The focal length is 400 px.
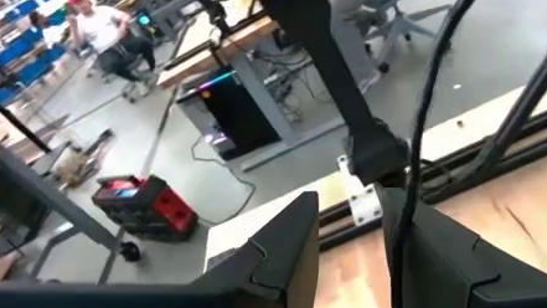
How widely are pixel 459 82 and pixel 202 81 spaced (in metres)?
1.43

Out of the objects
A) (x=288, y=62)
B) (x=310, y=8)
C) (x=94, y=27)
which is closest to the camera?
(x=310, y=8)

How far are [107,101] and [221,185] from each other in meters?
3.25

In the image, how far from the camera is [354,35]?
89.70 inches

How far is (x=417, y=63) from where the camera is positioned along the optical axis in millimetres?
2386

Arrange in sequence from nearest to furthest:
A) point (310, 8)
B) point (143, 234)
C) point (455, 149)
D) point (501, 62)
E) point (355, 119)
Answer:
point (310, 8), point (355, 119), point (455, 149), point (501, 62), point (143, 234)

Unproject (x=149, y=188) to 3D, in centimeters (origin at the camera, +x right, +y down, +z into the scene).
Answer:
(-62.7, 17.2, 214.6)

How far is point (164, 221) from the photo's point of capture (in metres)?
2.19

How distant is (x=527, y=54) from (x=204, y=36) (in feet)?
5.66

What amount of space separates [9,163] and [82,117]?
339.7 cm

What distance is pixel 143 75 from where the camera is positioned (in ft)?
15.84

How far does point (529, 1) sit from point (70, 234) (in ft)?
9.49

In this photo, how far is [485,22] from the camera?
2.29 metres

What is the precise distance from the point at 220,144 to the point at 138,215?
25.58 inches

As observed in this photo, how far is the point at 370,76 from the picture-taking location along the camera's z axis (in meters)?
2.45

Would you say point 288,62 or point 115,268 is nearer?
point 115,268

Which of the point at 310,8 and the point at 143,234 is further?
the point at 143,234

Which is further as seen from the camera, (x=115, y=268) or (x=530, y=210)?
(x=115, y=268)

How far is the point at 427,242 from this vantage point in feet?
0.24

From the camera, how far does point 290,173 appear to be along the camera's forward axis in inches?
87.32

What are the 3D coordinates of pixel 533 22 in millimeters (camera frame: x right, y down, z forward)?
(1442, -725, 2046)

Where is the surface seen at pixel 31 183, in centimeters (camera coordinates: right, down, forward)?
(-109.3, 13.0, 195.4)

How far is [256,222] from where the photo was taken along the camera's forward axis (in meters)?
0.82
